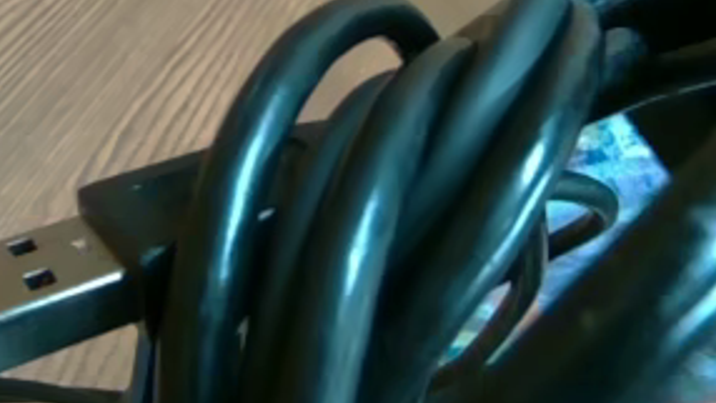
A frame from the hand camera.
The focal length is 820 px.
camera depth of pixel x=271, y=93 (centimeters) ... 9
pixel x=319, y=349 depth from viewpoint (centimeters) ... 8
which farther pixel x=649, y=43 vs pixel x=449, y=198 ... pixel x=649, y=43
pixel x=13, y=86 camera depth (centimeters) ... 45
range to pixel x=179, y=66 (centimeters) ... 57
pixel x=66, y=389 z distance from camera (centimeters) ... 39
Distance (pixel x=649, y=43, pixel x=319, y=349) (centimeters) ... 10
